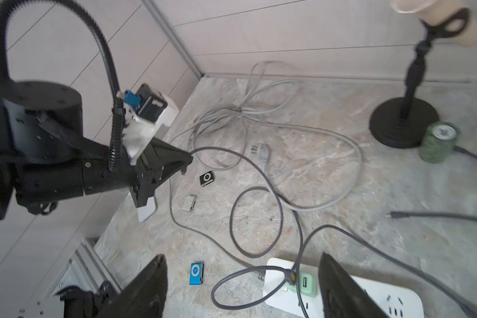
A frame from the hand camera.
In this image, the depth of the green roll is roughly 13.1 inches.
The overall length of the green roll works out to 2.8 inches.
